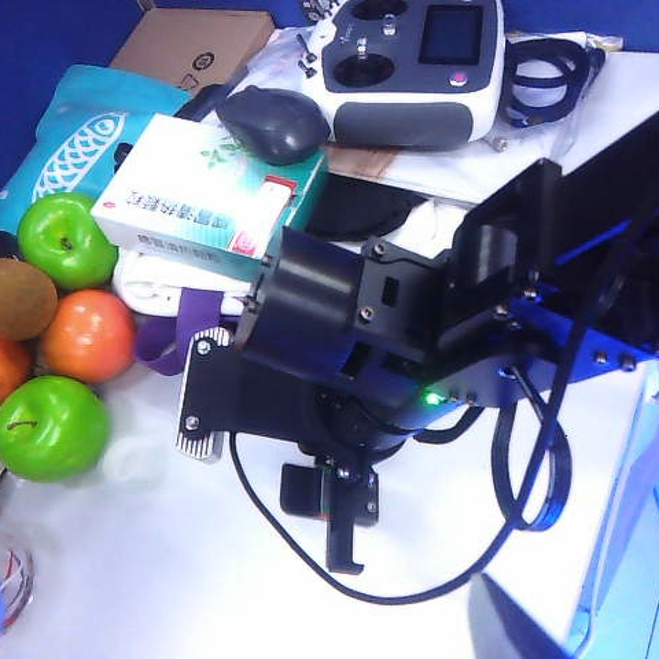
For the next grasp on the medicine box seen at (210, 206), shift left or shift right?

Left, as far as I can tell.

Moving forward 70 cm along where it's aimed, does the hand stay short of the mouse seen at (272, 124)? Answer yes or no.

No

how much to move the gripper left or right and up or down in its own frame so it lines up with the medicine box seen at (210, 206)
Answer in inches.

It's 2.1 in left and 2.3 in down.

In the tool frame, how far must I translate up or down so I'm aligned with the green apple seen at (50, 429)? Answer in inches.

Shift 8.0 in down.

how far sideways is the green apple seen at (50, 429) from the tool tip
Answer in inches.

It comes to 6.7 in left.

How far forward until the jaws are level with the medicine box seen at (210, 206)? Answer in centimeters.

36.9 cm in the pointing direction.

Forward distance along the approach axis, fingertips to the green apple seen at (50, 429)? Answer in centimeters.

Approx. 29.7 cm.

